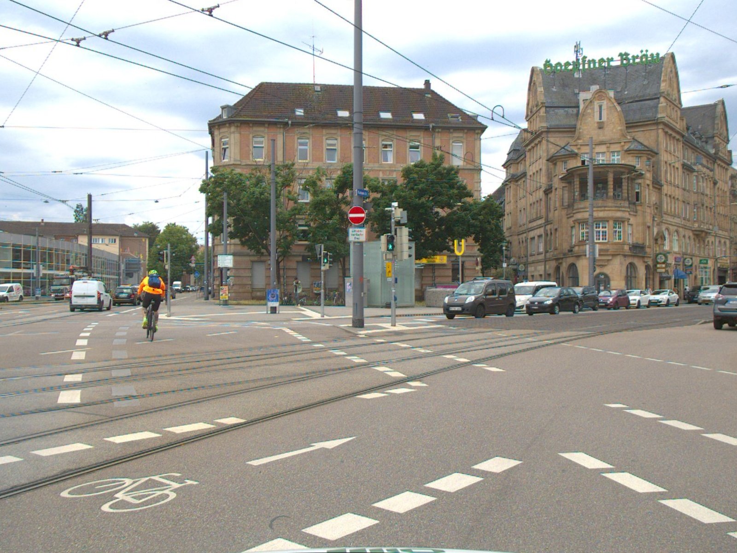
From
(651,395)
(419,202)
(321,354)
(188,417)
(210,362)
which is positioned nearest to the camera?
(188,417)

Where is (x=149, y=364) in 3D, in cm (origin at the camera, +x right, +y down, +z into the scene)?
(-403, 155, 1355)

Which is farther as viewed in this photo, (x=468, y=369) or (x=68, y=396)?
(x=468, y=369)

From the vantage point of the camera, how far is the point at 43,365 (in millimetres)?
13566

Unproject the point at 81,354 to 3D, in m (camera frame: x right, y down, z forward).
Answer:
(-6.04, 1.56, 15.47)

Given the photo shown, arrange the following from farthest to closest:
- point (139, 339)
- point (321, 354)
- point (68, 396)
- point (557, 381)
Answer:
point (139, 339)
point (321, 354)
point (557, 381)
point (68, 396)

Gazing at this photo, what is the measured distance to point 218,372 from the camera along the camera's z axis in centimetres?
1220

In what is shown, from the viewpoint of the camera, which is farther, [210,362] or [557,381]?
[210,362]

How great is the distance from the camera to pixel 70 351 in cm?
1597

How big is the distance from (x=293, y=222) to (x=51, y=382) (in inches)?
1901

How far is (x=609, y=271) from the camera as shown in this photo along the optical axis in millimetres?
70304

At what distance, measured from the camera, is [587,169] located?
230ft

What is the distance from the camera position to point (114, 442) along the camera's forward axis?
6603 millimetres

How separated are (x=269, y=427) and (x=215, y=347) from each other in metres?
10.1

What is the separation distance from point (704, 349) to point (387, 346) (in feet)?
24.2

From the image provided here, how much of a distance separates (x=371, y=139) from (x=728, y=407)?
60.7m

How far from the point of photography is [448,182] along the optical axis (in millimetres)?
60369

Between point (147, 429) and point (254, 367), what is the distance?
18.9 feet

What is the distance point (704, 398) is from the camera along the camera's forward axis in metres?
10.1

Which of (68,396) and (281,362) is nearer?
(68,396)

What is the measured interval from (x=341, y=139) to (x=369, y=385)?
59.0m

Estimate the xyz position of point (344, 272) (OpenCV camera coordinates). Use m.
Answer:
(-1.98, -0.35, 61.05)

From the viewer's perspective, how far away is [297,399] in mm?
9160
